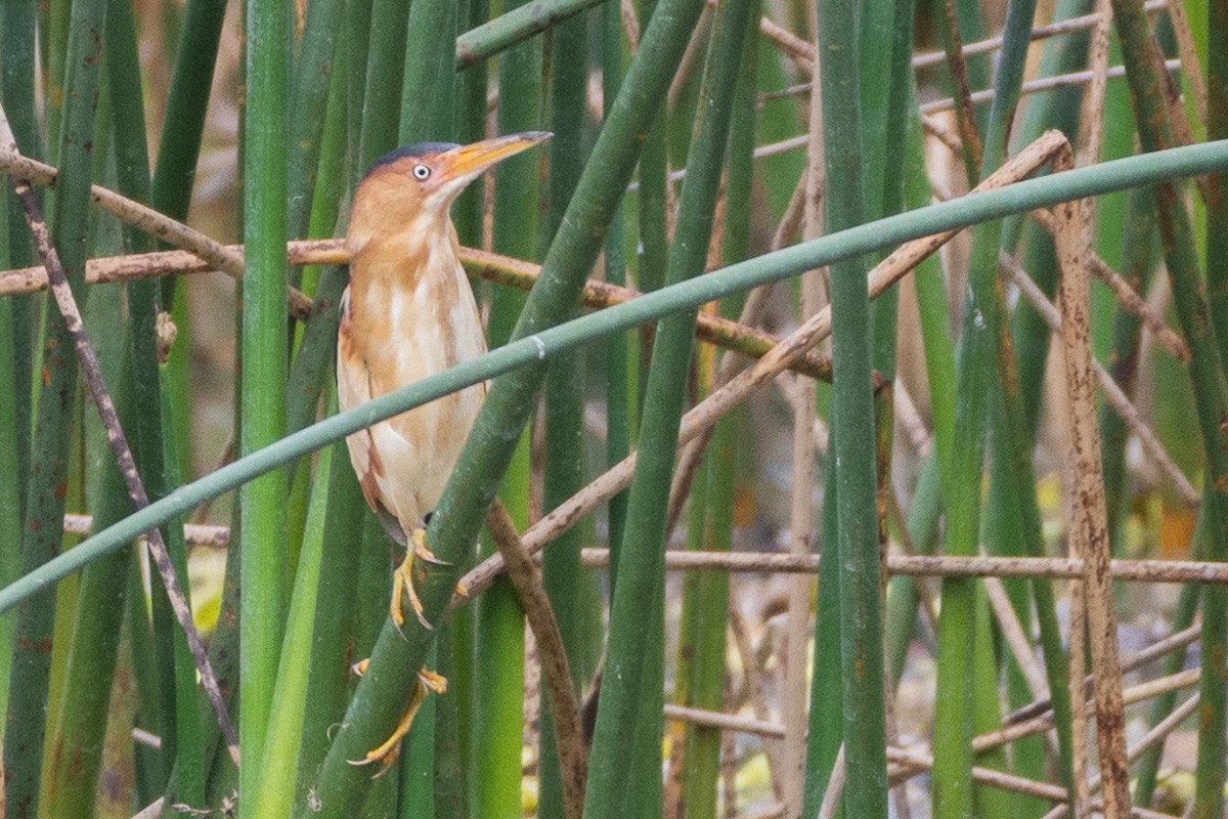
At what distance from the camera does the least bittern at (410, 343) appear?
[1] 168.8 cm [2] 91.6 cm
2
